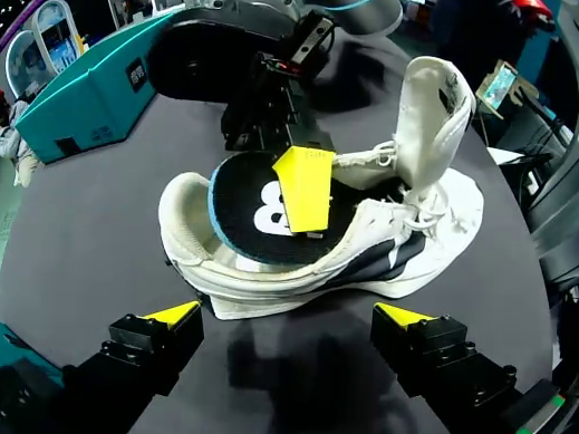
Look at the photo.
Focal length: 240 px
1. How far is the insole near [252, 206] from where the picture was taken?
About 11.1 cm.
2. depth from camera for the surface at [200, 387]
About 15.2 cm.
3. From the camera's point of view, how much farther is the surface at [105, 191] than the surface at [287, 287]?
About 13.8 cm.
4. depth from camera for the surface at [222, 122]
About 16.7 cm.
5. What distance separates the surface at [347, 179] from the camera?
About 14.3 cm.
